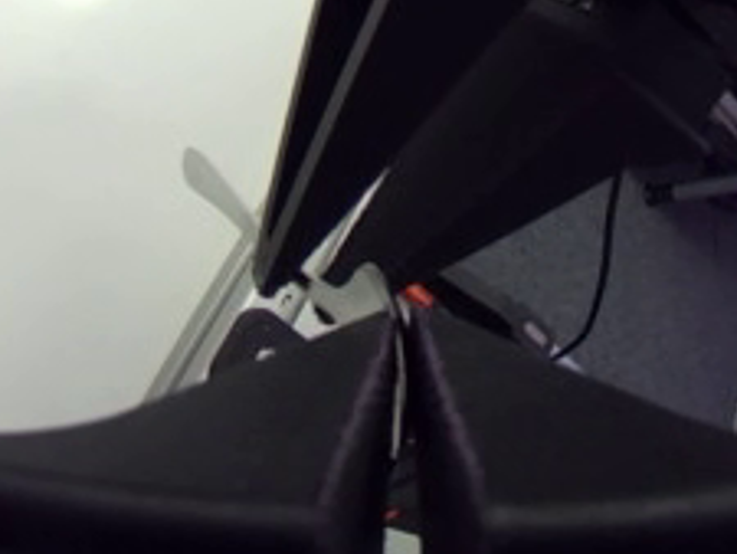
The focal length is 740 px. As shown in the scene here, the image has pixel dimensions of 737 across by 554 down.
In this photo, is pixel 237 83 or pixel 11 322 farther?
pixel 237 83

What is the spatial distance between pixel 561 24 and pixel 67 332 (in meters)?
0.236

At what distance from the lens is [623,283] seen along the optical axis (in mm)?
1864

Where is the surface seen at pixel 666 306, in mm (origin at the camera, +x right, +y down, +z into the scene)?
(848, 107, 2015)

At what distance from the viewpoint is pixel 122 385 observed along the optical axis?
0.985 feet

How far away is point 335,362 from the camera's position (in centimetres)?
8.5

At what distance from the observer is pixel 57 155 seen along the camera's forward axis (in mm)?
283

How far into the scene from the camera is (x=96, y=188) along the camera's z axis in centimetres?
29.5

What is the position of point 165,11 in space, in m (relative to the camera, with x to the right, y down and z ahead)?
(-0.094, -0.118, 0.313)

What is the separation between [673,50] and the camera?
12.2 cm

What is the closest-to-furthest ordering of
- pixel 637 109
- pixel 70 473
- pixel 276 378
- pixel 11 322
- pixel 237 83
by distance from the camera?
pixel 70 473, pixel 276 378, pixel 637 109, pixel 11 322, pixel 237 83

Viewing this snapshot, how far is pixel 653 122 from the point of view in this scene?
12.3cm

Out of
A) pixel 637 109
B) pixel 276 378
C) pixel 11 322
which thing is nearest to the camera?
pixel 276 378

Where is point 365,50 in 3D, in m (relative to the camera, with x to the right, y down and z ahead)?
(-0.001, -0.034, 0.109)

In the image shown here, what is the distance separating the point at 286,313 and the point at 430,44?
21.4cm

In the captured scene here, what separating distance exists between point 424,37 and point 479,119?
2.9 cm

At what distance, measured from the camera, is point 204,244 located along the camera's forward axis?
1.072 feet

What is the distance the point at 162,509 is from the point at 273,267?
99mm

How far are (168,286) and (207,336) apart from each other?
3.4 cm

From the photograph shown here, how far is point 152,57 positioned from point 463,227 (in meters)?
0.228

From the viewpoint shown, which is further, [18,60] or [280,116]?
[280,116]

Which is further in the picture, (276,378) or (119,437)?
(276,378)

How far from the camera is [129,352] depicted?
30.2cm
